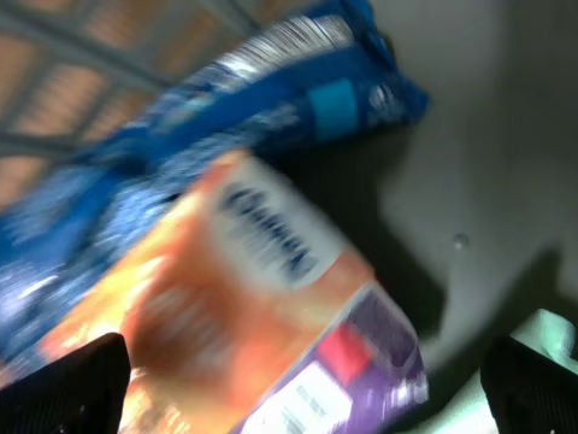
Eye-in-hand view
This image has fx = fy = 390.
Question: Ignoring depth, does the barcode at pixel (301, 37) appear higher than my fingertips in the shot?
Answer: yes

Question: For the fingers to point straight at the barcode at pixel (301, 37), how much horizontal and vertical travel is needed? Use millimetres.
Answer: right by 0 mm, up by 69 mm

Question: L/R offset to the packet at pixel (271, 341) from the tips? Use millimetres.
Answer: left by 7 mm

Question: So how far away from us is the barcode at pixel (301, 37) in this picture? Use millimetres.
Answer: ~128 mm

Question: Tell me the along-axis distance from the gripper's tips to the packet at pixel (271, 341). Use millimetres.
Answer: ~7 mm

